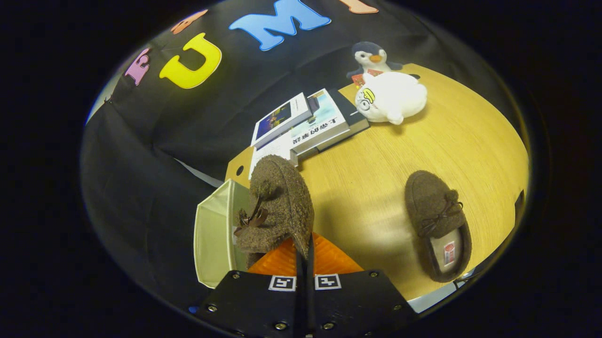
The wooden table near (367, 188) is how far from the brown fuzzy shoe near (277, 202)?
9.0 inches
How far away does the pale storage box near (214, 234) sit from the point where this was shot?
13.7 inches
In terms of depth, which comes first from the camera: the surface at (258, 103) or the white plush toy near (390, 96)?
the white plush toy near (390, 96)
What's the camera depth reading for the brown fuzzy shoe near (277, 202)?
5.3 inches
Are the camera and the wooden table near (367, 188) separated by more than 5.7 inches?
yep
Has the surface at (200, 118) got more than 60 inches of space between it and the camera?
nope
